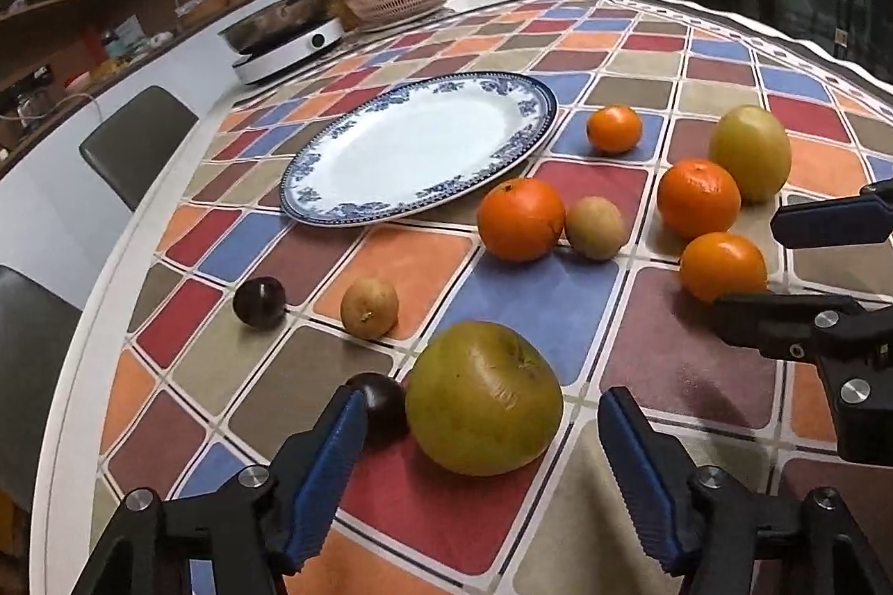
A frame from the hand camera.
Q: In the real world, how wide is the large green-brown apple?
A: about 0.047 m
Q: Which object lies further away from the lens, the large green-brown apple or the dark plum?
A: the dark plum
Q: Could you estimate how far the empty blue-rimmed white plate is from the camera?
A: about 0.310 m
